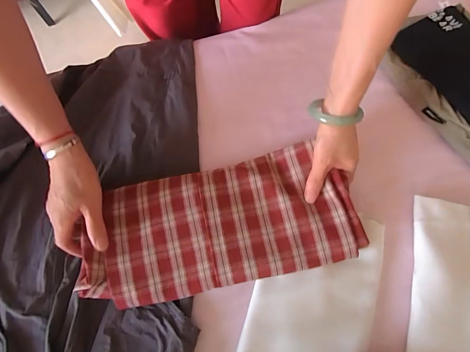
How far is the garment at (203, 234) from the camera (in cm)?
38.8
